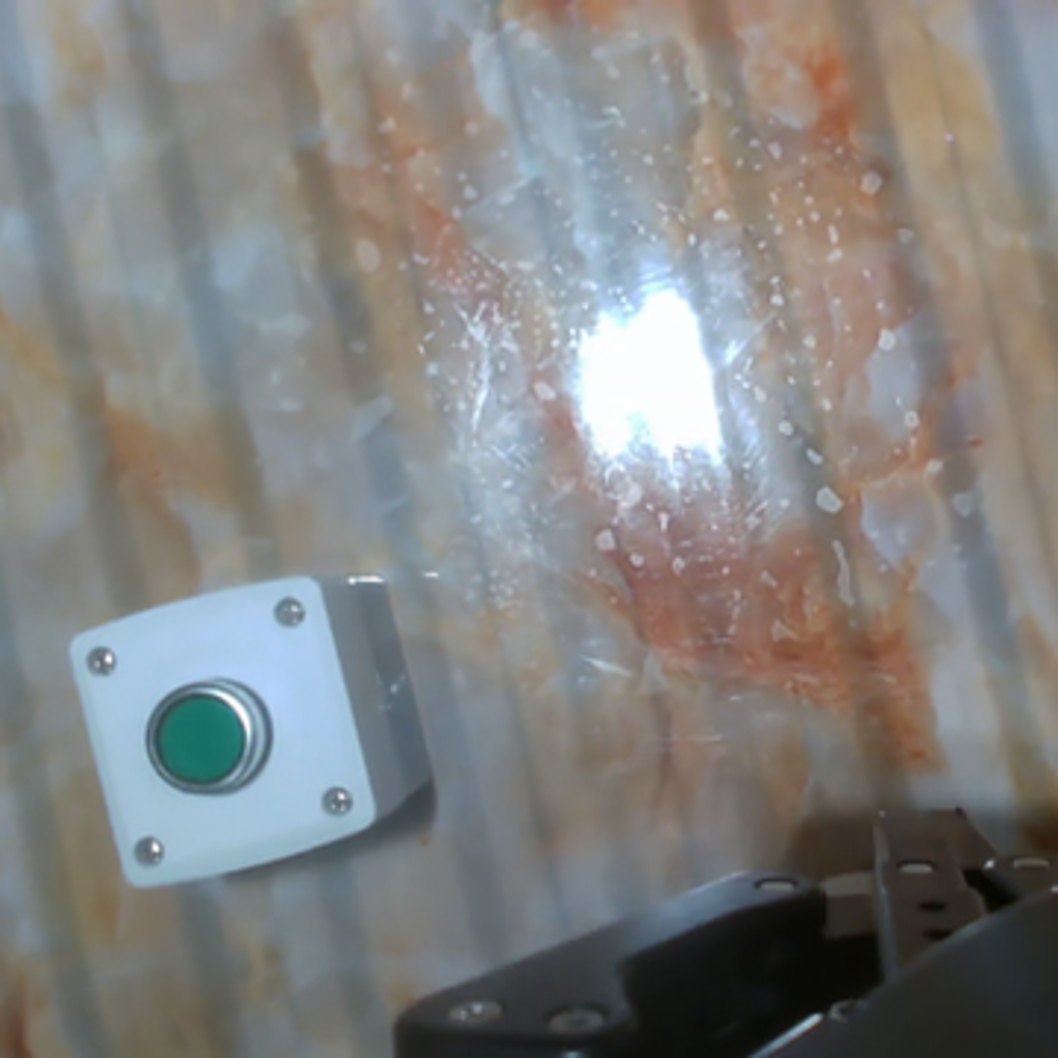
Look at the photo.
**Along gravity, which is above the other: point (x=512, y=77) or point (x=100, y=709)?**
point (x=100, y=709)

